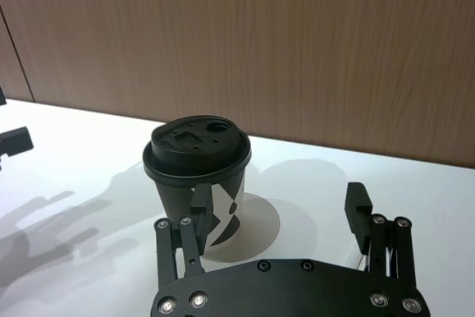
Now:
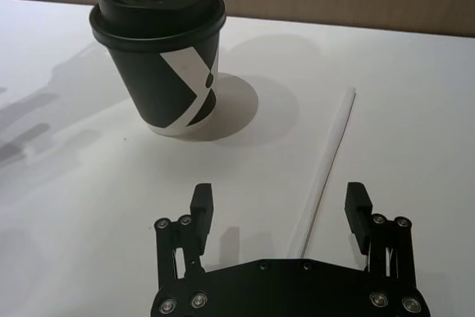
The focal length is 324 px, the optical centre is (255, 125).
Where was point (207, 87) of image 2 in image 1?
[231, 213]
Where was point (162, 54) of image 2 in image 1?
[192, 188]
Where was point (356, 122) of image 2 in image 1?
hidden
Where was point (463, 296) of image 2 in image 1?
out of view
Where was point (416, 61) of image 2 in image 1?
[442, 195]
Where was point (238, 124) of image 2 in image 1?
[257, 248]
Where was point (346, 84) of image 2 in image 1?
hidden
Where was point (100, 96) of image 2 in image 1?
[144, 207]
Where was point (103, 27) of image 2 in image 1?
[152, 164]
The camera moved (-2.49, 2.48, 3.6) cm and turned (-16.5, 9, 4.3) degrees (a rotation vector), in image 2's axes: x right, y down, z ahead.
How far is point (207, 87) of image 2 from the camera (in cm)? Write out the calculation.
Match in image 1: (231, 213)
Lens distortion: small
Without the rotation = (231, 213) rotated by (16.5, -9, -4.3) degrees = (183, 122)
Disparity in y = 122 - 87 = 35 px
Pixels from centre = 122 - 125 = -3 px
Depth = (focal length * move down - pixels from centre * move ahead) / disparity = (324 * 2.48 - (-3) * 3.6) / 35 = (803.52 - (-10.8)) / 35 = 814.32 / 35 = 23.3 cm
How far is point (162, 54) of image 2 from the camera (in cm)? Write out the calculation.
Match in image 1: (192, 188)
Lens distortion: small
Without the rotation = (192, 188) rotated by (16.5, -9, -4.3) degrees = (140, 101)
Disparity in y = 101 - 54 = 47 px
Pixels from centre = 101 - 125 = -24 px
Depth = (focal length * move down - pixels from centre * move ahead) / disparity = (324 * 2.48 - (-24) * 3.6) / 47 = (803.52 - (-86.4)) / 47 = 889.92 / 47 = 18.9 cm
